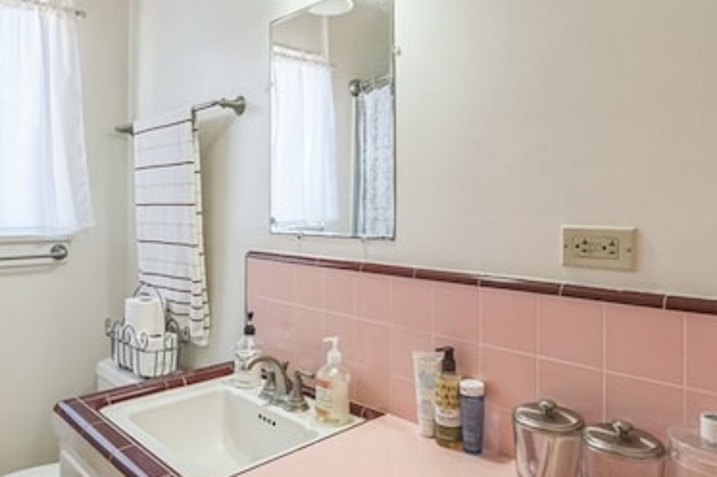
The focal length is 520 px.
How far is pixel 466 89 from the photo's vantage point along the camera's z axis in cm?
111

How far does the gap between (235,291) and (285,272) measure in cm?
28

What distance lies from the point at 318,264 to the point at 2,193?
127 centimetres

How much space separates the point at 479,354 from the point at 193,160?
1.07 metres

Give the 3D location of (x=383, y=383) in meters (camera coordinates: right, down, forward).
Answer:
(0.05, 0.33, 1.25)

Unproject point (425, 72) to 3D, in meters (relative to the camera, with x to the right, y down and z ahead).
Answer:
(0.14, -0.37, 1.17)

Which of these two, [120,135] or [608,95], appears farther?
[120,135]

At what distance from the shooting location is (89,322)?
2.08m

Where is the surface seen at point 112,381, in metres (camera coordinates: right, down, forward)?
(-0.91, 0.52, 1.83)

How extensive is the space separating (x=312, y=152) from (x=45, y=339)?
1.39m

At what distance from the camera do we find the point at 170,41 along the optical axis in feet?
6.24

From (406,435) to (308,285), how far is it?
1.50ft

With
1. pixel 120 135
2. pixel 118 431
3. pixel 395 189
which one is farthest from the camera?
pixel 120 135

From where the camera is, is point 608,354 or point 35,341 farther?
point 35,341

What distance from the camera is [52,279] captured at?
1954mm

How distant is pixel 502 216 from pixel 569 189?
13cm

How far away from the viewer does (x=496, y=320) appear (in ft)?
3.52

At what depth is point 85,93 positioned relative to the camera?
203cm

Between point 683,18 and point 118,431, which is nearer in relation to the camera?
point 683,18

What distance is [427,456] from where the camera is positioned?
1.05 metres

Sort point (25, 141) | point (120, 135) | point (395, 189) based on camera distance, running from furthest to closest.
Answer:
point (120, 135) → point (25, 141) → point (395, 189)

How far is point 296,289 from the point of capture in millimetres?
1442

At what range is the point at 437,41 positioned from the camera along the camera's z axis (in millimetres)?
1148
